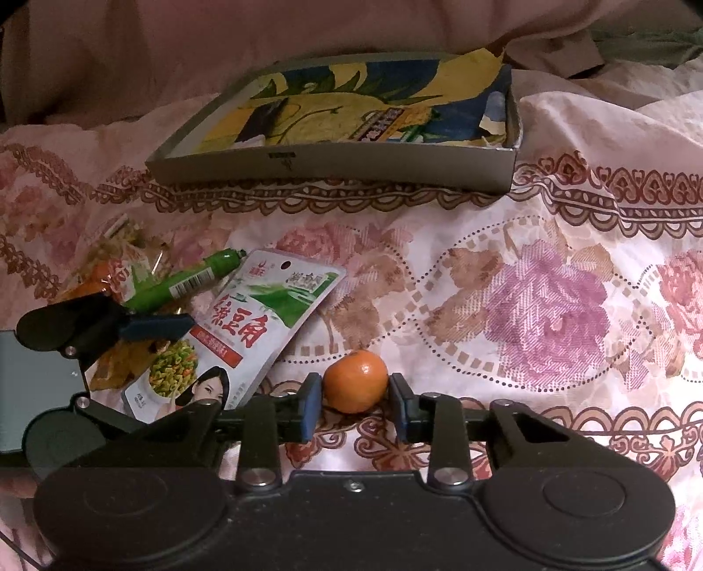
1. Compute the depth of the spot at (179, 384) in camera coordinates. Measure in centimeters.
17.6 centimeters.
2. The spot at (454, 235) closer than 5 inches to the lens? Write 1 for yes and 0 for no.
0
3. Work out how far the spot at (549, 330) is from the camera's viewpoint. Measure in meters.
That's 0.153 meters.
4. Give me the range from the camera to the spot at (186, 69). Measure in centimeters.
Its depth is about 48.6 centimeters.
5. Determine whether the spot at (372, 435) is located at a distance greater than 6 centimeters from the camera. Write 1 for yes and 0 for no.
1
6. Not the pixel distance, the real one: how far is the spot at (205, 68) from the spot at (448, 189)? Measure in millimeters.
It's about 595 millimeters.
